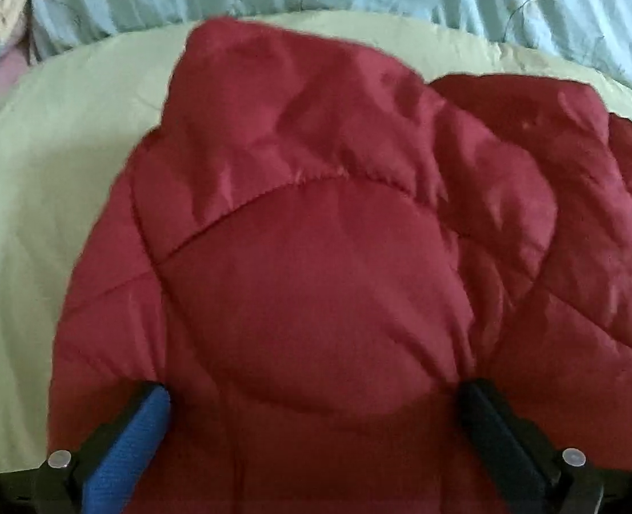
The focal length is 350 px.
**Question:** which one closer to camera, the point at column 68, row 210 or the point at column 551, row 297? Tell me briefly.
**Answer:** Should be the point at column 551, row 297.

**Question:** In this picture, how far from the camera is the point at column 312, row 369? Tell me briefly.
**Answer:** The point at column 312, row 369 sits about 3.8 inches away.

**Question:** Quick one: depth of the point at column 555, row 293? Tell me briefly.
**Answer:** It's roughly 4.2 inches from the lens.

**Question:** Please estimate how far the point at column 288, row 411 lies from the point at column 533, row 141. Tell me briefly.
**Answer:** ~7.0 inches

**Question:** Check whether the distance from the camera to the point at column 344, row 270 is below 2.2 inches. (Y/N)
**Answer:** N

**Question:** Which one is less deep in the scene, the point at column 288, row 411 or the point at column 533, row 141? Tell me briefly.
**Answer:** It looks like the point at column 288, row 411 is nearer.

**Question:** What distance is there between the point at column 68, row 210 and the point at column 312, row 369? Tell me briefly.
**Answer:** Best guess: 10.8 inches.

